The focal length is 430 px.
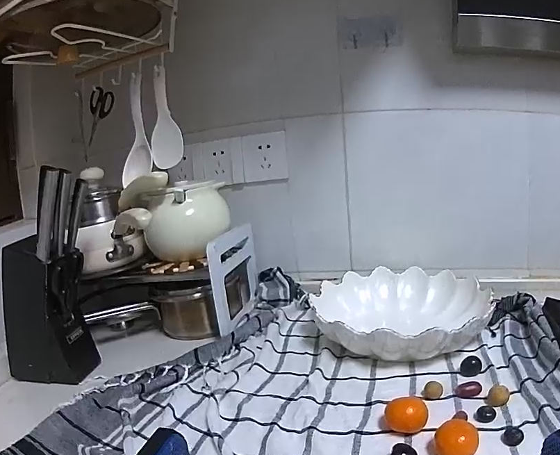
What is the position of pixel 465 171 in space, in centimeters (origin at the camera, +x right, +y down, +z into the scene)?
(32.5, -11.0, 71.2)

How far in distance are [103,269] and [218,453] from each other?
17.43 inches

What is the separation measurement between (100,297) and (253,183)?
15.96 inches

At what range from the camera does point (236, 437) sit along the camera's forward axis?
434 mm

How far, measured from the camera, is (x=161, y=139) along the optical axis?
0.747 meters

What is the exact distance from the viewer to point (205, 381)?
0.565 meters

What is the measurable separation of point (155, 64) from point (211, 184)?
257 millimetres

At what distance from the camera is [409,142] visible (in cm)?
73.3

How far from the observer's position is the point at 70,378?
0.600m

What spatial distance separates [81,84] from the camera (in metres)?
0.781

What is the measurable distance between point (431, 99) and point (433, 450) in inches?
22.92

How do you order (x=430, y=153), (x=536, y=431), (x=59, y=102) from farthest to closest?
(x=59, y=102), (x=430, y=153), (x=536, y=431)

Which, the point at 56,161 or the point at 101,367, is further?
the point at 56,161

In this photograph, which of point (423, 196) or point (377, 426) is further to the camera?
point (423, 196)

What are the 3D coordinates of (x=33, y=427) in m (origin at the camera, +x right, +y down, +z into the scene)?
(-0.367, 0.253, 0.486)

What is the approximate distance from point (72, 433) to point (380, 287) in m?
0.557

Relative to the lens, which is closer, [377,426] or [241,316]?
[377,426]

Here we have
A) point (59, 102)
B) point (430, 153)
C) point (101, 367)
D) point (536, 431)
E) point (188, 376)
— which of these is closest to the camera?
point (536, 431)

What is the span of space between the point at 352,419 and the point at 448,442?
0.127 metres

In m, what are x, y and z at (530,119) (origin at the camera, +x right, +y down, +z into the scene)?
(0.432, -0.215, 0.658)

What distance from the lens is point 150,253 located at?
783 mm

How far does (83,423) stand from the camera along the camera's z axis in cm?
48.4

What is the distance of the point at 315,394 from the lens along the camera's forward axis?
50.0 cm
